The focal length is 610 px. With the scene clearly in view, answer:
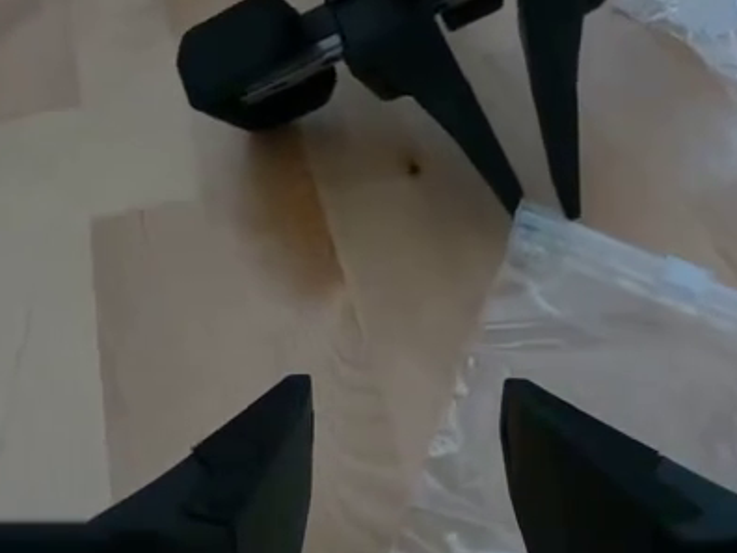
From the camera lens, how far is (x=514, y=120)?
248mm

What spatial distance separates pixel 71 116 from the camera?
25.2cm

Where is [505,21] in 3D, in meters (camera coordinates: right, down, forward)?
(0.061, -0.113, 0.277)

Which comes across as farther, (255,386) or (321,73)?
(321,73)

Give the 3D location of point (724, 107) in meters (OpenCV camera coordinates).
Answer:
(0.142, -0.067, 0.249)

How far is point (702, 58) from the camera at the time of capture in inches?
10.36

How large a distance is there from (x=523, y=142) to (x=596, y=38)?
0.07 m

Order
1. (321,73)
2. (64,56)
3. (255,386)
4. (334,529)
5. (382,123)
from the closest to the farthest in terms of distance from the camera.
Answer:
(334,529), (255,386), (321,73), (382,123), (64,56)

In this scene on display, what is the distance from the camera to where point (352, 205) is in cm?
22.7

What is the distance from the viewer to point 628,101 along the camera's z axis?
0.25m

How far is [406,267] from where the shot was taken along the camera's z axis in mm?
214

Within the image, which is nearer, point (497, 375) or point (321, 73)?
point (497, 375)

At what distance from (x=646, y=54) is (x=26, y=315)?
26.7 cm

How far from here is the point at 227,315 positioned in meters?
0.20

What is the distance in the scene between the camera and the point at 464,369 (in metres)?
0.20

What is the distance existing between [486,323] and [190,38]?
137 mm

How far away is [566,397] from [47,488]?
162mm
